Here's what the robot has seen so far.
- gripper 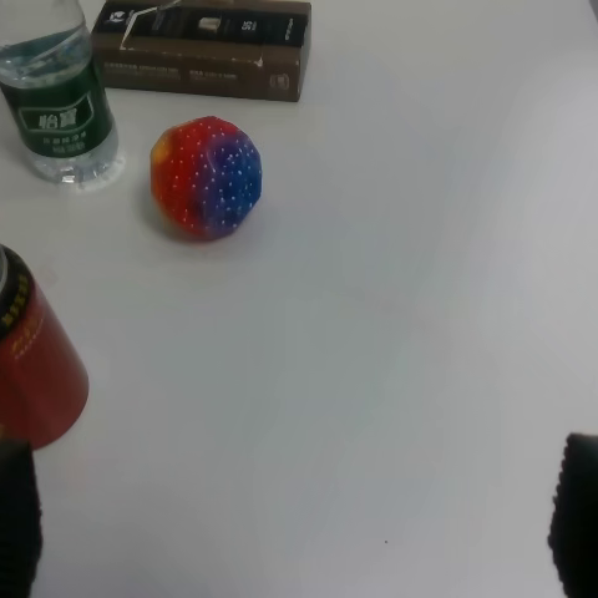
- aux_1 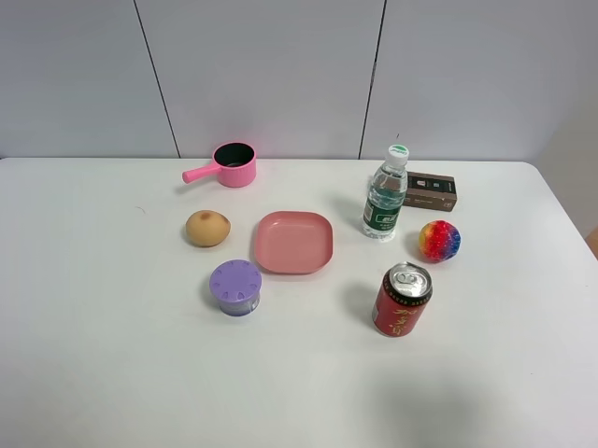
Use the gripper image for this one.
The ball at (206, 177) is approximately 64 millimeters in width.
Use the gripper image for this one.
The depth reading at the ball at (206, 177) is 421 millimeters.
